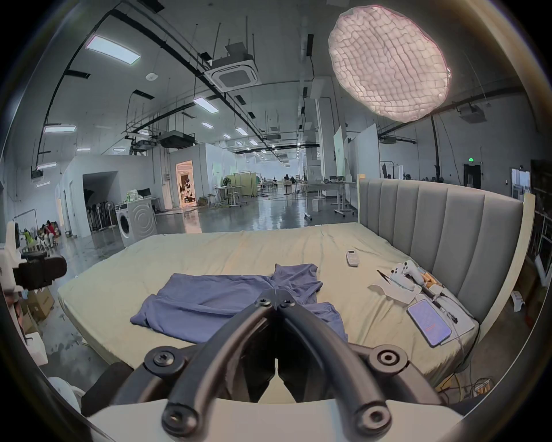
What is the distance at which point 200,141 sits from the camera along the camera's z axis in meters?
7.042

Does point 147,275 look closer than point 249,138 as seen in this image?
Yes

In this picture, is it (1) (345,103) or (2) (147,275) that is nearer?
(2) (147,275)

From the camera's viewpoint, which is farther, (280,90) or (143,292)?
(280,90)

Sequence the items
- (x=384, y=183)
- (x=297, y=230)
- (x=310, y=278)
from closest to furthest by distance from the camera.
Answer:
(x=310, y=278) < (x=384, y=183) < (x=297, y=230)

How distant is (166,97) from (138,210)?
5.806 meters

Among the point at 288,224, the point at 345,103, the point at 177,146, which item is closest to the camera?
the point at 288,224

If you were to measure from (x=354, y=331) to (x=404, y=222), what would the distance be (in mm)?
581

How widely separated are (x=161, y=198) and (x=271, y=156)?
570.9 cm

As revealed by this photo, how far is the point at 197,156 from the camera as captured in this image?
22.040 ft

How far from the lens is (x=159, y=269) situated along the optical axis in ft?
2.276

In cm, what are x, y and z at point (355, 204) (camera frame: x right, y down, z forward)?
(200.3, -41.4, 379.3)

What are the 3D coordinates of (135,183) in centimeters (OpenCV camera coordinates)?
(-644.9, -171.5, 552.4)

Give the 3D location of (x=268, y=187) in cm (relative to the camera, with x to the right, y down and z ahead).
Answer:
(-36.0, -152.0, 732.1)

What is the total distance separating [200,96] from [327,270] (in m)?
5.066

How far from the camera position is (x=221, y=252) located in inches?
35.15

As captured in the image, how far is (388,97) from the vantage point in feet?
2.341

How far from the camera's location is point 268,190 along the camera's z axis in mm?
7336

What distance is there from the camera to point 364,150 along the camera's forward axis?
9.119 feet

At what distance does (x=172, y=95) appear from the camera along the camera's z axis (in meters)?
4.450

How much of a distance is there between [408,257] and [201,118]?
8629 mm

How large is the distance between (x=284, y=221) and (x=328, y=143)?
4129mm

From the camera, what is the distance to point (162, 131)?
5747 mm
